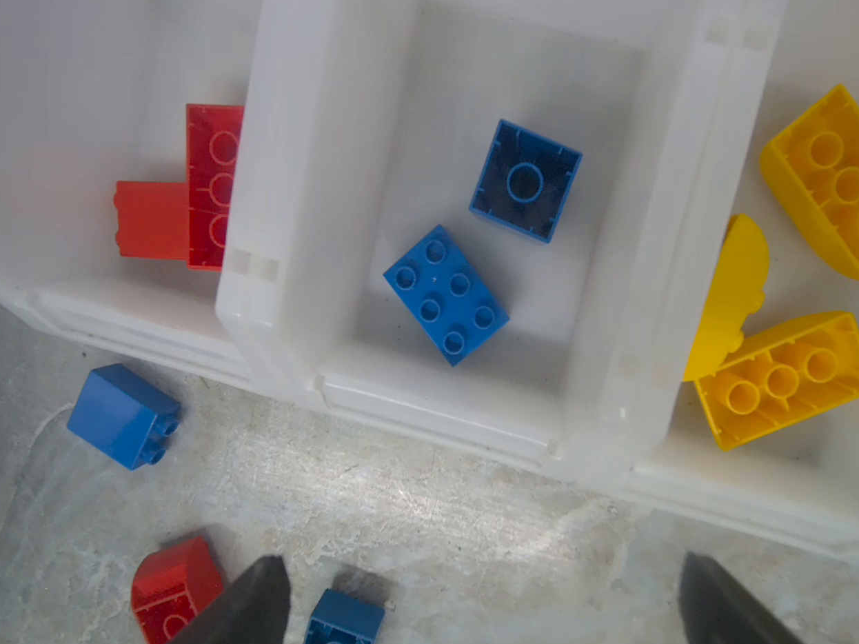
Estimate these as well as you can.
Prompt: What's the planar correction from the current tool axis to the blue square lego @ 530,167 in m?
Response: 0.011 m to the right / 0.058 m up

Prompt: Report the distance the blue square lego @ 530,167 lies ahead of the fingertips along the gripper's heading. I need it in m.
Response: 0.111 m

